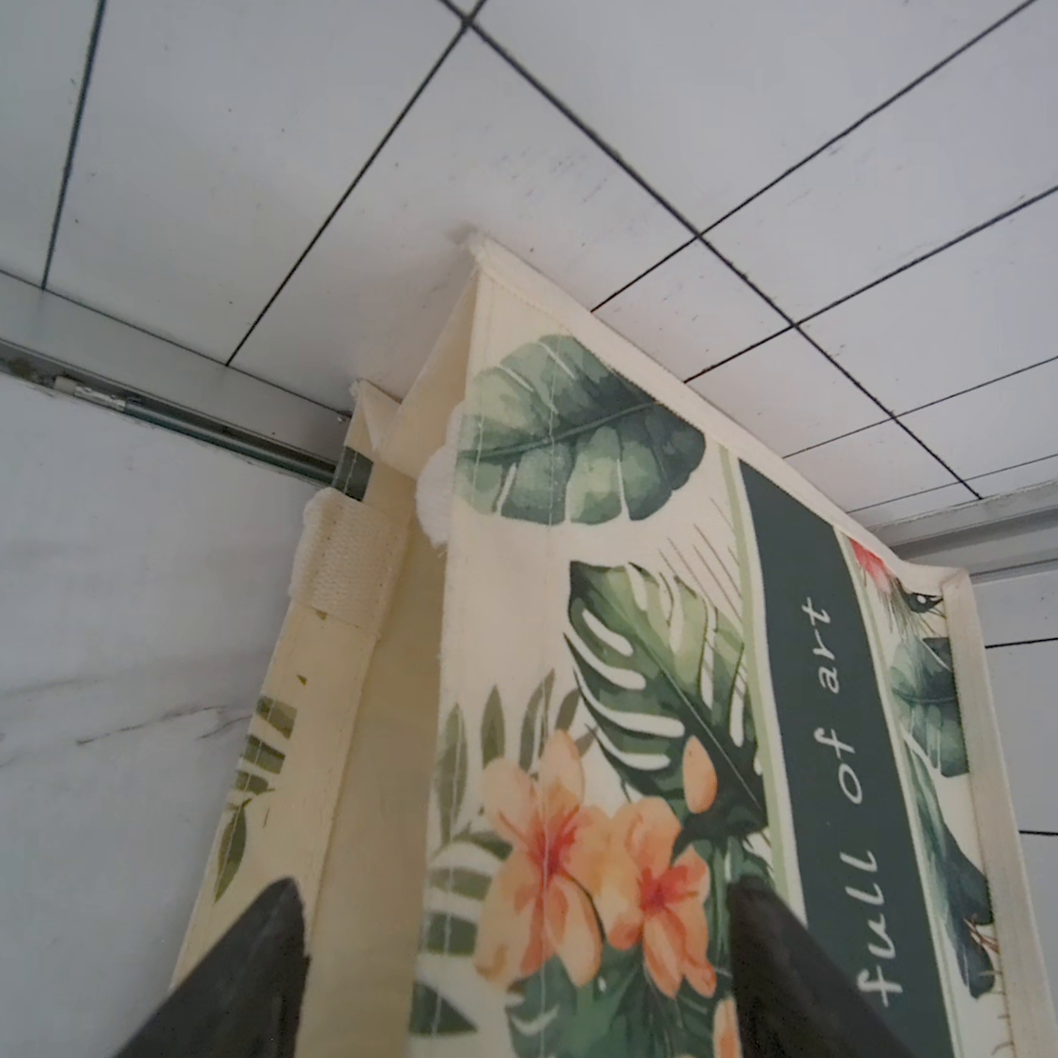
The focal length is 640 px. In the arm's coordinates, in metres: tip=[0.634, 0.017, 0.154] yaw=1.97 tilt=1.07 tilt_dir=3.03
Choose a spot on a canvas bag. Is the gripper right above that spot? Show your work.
Canvas bag: at (697, 707)
Spot straight below the gripper: (470, 904)
Error right in the image ≈ 0.071 m
Error up in the image ≈ 0.039 m
Image right, in the arm's axes = (cos(yaw), sin(yaw)) = (cos(1.97), sin(1.97)) = (-0.389, 0.921)
Image up, in the arm's axes = (-sin(yaw), cos(yaw)) = (-0.921, -0.389)
Move = error right × image right + error up × image up = 0.071 × (-0.389, 0.921) + 0.039 × (-0.921, -0.389) = (-0.064, 0.050) m
Goal = tip + move = (0.634, 0.017) + (-0.064, 0.050) = (0.570, 0.067) m
Distance to move = √((-0.064)² + 0.050²) = 0.081 m
Lined up (within 0.02 m)? 0.081 ≥ 0.02, so no
